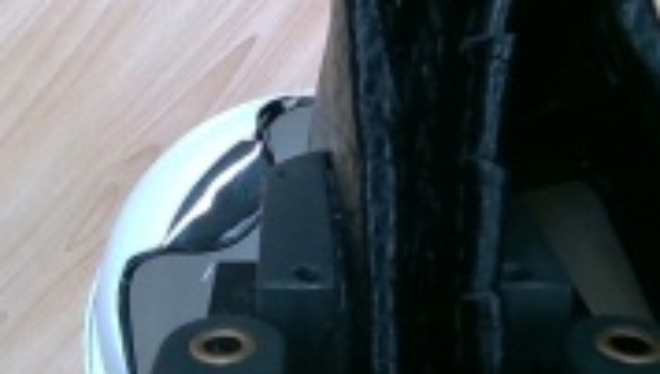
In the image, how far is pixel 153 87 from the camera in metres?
0.380

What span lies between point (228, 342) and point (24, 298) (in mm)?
297

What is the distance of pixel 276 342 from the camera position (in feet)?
0.248

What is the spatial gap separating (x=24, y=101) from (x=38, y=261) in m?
0.082

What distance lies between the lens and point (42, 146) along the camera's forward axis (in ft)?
1.220

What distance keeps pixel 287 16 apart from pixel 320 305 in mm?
323

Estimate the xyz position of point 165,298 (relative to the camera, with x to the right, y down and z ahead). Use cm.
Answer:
(-4.7, 3.1, 22.6)

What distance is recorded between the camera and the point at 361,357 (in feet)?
0.269

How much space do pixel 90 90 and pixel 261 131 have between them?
0.565 feet

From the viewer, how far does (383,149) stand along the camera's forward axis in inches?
3.34

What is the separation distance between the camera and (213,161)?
0.769 ft

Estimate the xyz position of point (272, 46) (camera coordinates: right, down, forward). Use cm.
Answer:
(-2.8, -6.8, 38.4)

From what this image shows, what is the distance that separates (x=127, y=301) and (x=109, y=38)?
0.201 meters

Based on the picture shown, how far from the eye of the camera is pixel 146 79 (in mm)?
381

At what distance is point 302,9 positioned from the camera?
0.391 meters

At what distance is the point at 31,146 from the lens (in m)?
0.372

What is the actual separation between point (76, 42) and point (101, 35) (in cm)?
1.3

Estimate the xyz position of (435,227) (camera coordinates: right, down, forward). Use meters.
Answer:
(0.011, 0.004, 0.086)
